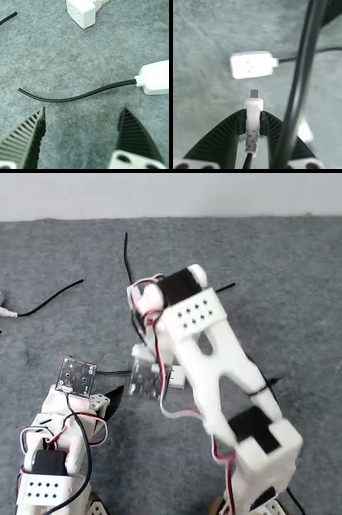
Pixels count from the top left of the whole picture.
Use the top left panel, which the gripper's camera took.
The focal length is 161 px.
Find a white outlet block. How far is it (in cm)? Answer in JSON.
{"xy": [159, 75], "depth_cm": 15.3}
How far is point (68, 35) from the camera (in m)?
0.221
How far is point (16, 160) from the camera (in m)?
0.076
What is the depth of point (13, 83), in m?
0.201
